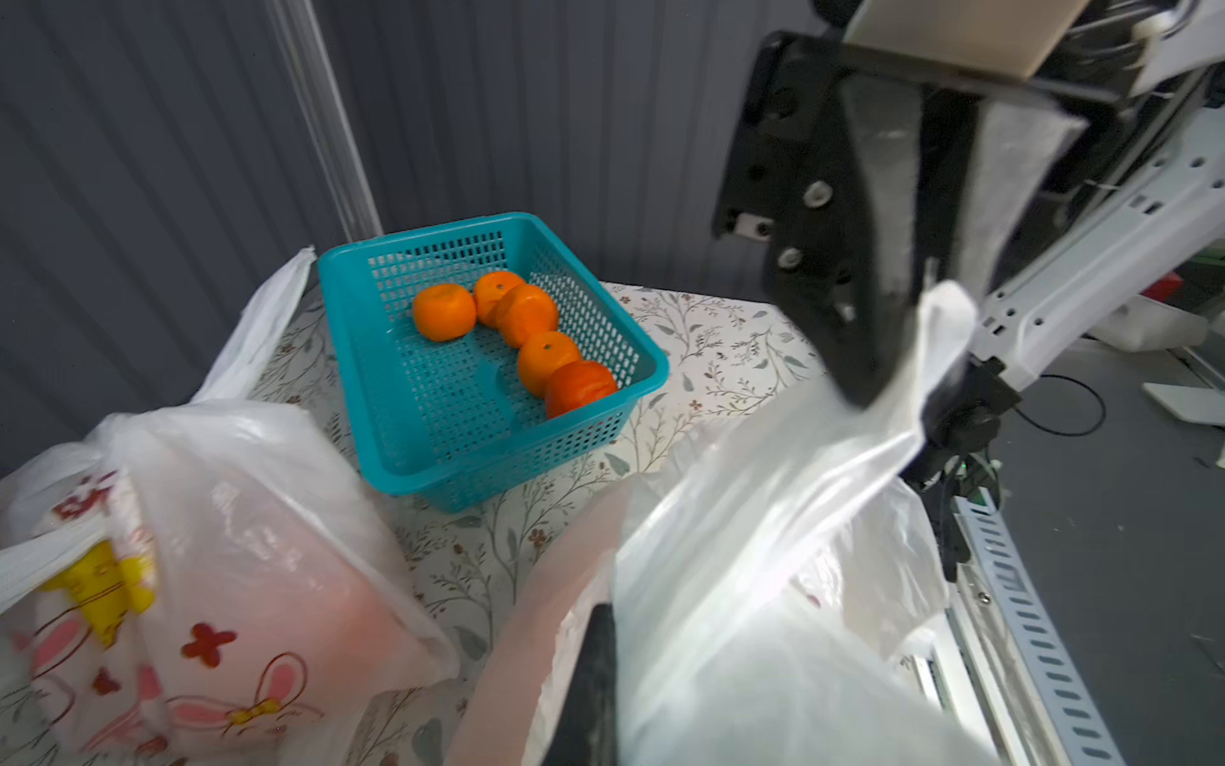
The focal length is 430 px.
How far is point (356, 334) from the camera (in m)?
0.43
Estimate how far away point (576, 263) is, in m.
0.50
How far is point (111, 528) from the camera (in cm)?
21.7
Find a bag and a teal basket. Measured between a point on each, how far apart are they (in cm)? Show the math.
Bag: at (214, 618), depth ≈ 22.5 cm
Teal basket: at (453, 432), depth ≈ 45.5 cm
Offset across the image ≈ 7.8 cm
Depth offset = 45.5 − 22.5 = 23.0 cm
Straight-line distance = √(offset across the image² + depth offset²) = √(7.8² + 23.0²) = 24.3 cm
